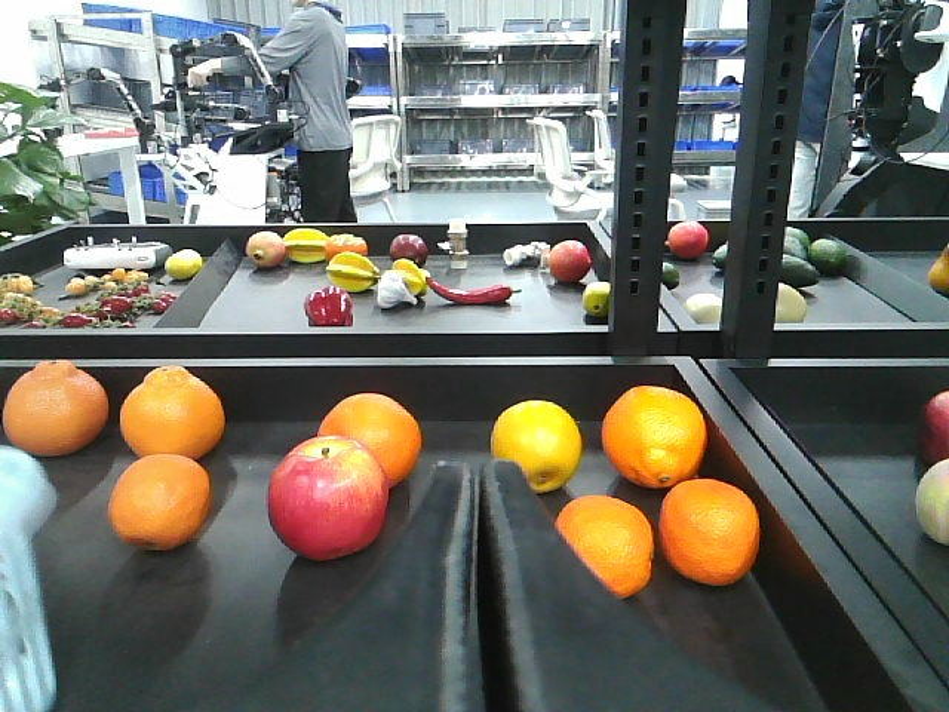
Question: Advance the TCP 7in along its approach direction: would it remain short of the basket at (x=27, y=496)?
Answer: Yes

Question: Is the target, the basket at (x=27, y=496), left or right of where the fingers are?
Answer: left

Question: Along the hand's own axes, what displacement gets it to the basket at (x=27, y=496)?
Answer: Left: 9.6in, down: 6.2in, forward: 9.6in

